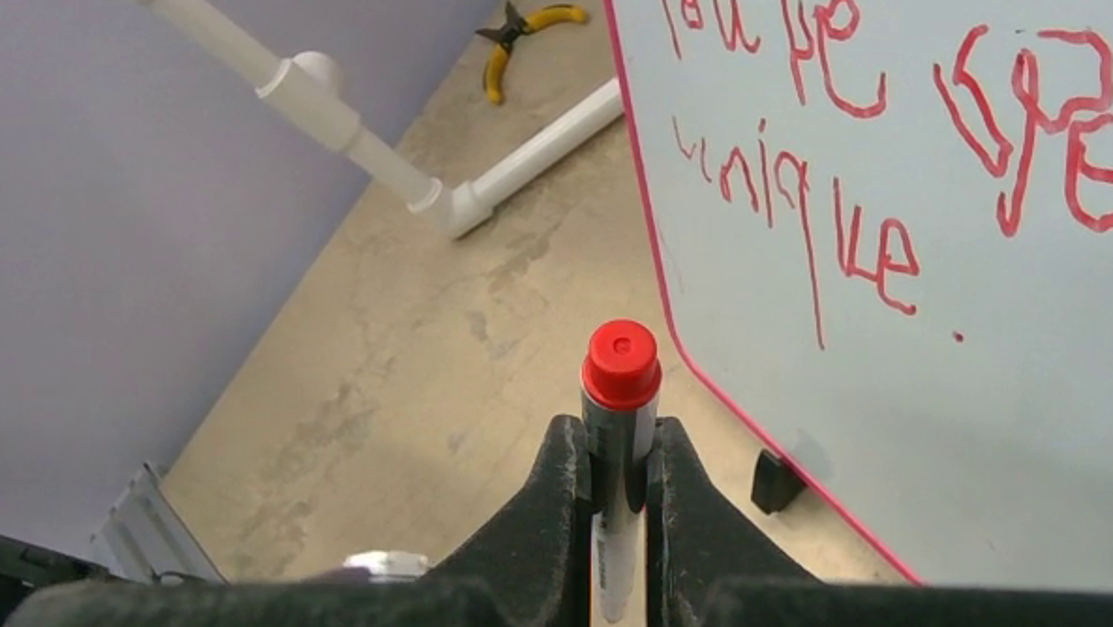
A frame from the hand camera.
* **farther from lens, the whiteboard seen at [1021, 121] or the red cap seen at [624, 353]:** the whiteboard
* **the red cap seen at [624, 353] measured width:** 1 cm
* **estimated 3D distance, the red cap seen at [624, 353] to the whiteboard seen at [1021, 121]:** 12 cm
